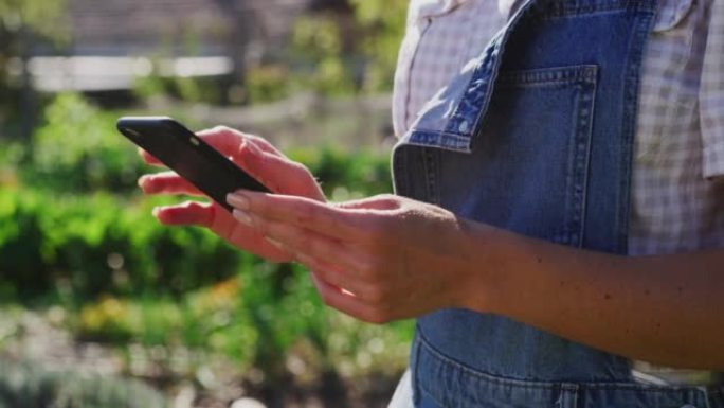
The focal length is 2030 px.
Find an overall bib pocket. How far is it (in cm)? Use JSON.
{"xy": [527, 156], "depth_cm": 132.5}
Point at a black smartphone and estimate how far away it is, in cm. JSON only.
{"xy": [188, 156], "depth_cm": 133.5}
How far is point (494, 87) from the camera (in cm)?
133.3
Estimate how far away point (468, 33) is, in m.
1.409
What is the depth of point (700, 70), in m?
1.266
